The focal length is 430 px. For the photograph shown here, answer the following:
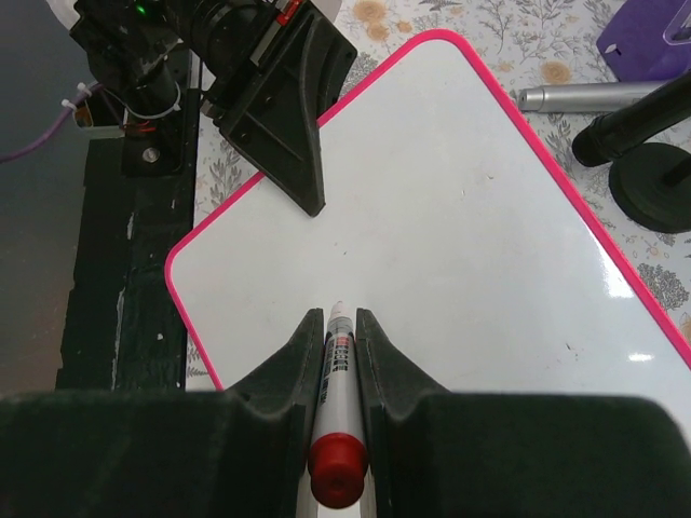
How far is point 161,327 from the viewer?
0.426 meters

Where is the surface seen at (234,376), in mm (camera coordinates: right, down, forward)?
(-79, 80, 303)

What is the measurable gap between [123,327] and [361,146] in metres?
0.314

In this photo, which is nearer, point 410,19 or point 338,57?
point 338,57

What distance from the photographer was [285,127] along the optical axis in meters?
0.277

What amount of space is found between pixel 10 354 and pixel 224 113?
340mm

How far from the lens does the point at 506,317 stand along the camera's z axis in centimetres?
23.2

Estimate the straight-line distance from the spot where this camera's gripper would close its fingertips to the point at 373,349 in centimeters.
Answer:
4.2

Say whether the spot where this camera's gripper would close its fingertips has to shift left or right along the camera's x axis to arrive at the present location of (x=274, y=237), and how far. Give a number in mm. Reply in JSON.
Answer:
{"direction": "left", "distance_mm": 48}

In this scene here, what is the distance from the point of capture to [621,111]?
0.411 meters

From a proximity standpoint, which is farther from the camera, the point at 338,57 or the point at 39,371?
the point at 39,371

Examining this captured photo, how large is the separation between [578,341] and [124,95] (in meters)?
0.484

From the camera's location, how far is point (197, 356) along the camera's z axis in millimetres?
415

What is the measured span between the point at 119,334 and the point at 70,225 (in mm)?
142

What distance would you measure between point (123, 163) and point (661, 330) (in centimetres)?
52.3

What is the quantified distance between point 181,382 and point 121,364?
0.206ft

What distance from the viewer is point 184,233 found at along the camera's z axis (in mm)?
464

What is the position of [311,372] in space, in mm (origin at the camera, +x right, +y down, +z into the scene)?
(-8, 24, 93)

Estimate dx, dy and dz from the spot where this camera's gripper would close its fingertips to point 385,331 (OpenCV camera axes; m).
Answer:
(0.026, 0.022, 0.110)

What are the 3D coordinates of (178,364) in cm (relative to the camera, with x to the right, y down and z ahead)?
(-16.4, 9.9, 41.4)

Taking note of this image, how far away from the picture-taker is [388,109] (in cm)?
25.8

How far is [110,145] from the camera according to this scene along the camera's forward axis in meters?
0.500

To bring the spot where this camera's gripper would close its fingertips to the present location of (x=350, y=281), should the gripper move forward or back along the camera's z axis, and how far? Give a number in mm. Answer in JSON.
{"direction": "forward", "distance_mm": 121}

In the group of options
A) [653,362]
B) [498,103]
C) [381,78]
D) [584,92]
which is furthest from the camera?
[584,92]

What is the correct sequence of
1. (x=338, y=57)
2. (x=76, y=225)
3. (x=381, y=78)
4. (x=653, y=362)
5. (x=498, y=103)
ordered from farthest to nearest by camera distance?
1. (x=76, y=225)
2. (x=338, y=57)
3. (x=381, y=78)
4. (x=498, y=103)
5. (x=653, y=362)

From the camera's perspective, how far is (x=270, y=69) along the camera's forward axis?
0.870ft

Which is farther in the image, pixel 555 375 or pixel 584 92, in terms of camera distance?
pixel 584 92
